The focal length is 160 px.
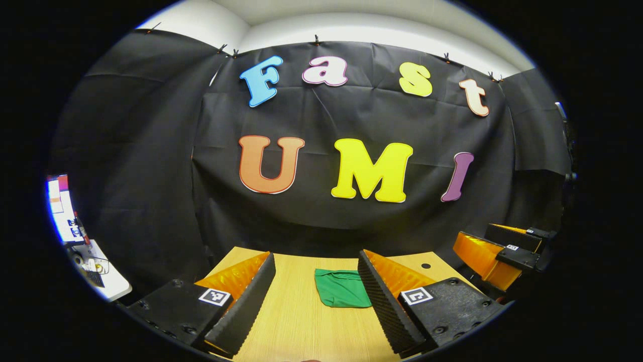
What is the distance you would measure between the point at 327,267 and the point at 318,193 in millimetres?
350

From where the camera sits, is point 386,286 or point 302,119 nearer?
point 386,286

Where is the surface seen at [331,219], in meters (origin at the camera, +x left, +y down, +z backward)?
(-0.045, 0.182, -0.666)

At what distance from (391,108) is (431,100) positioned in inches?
10.26

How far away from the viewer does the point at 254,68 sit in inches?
21.88

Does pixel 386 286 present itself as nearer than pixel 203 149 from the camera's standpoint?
Yes

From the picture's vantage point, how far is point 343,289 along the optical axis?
1.392ft

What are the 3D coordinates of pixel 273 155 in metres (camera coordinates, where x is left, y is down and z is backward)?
(0.198, -0.125, -0.625)

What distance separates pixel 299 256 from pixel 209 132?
0.767m

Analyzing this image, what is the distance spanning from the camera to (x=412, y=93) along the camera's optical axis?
1.778 ft

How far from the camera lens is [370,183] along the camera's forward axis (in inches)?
24.79

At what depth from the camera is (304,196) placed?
0.645 m

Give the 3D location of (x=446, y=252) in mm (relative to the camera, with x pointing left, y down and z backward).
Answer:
(-650, 412, -560)

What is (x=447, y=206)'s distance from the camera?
1.940 ft

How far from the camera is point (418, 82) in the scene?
20.52 inches

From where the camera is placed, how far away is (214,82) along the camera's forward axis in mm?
540

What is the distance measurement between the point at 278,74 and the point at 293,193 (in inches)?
25.00

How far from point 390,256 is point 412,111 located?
81.6 cm

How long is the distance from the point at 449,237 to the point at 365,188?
54.7 centimetres

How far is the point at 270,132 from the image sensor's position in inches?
24.35

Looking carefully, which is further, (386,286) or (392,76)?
(392,76)
